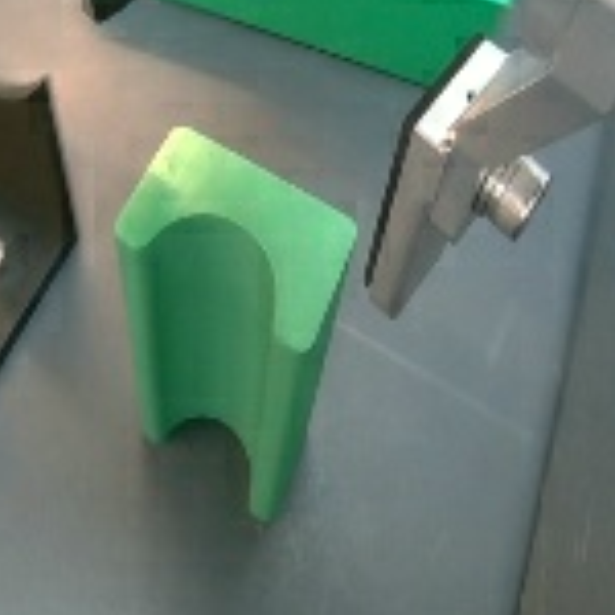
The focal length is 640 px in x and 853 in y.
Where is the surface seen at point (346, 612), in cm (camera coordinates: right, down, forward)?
(1.3, 8.0, 23.7)

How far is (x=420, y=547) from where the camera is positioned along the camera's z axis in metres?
0.250

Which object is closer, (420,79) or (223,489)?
(223,489)

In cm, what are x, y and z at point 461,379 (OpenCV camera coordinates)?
(6.3, 2.2, 28.1)

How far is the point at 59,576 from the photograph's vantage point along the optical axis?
22.6 centimetres

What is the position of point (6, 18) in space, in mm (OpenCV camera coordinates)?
(-170, -123, 334)

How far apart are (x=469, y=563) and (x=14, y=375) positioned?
0.185 metres

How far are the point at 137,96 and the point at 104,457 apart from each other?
5.85 inches

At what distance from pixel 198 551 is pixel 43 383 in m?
0.082

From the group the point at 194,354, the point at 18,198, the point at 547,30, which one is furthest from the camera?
the point at 18,198

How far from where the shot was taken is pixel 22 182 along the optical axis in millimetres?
262

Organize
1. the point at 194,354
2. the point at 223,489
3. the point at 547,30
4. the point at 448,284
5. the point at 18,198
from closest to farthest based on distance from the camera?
the point at 547,30 < the point at 194,354 < the point at 223,489 < the point at 18,198 < the point at 448,284

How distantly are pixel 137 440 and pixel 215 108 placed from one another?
140 millimetres

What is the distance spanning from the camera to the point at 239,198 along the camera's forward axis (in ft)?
0.581

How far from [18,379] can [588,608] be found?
21.4cm

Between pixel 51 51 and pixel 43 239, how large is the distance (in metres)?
0.102

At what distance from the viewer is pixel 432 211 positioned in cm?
11.7

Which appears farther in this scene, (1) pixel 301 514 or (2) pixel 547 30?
(1) pixel 301 514

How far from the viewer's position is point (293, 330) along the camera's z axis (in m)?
0.163

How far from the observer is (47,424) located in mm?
247

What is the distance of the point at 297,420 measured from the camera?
0.652 feet

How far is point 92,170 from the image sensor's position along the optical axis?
11.76 inches
